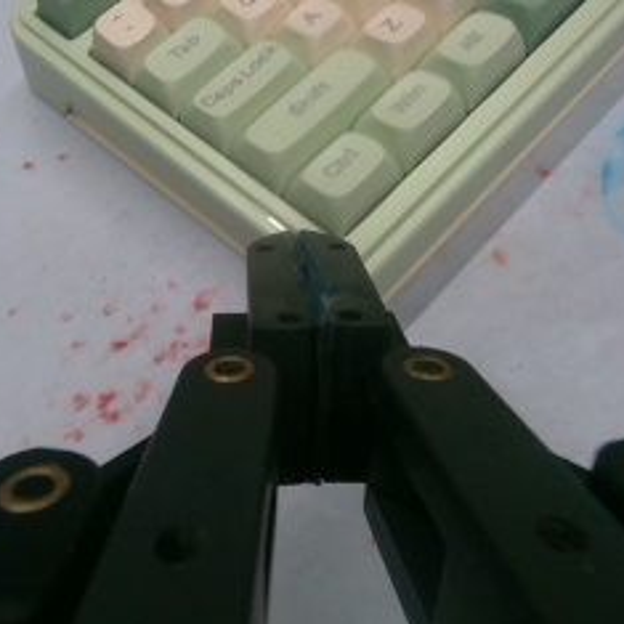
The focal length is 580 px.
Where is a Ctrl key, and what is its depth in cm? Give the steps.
Location: (349, 179)
Edge pixels: (311, 216), (381, 147)
Span in the image = sqrt((381 - 311)^2 + (216 - 147)^2) = 98 px
True span: about 2.2 cm
Distance from the camera = focal length * true span / span in the image = 580 * 2.2 / 98 = 13.0 cm
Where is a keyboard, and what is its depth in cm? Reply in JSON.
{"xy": [365, 120], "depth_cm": 13.5}
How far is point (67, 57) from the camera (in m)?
0.162
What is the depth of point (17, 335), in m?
0.158
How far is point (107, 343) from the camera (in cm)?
15.2
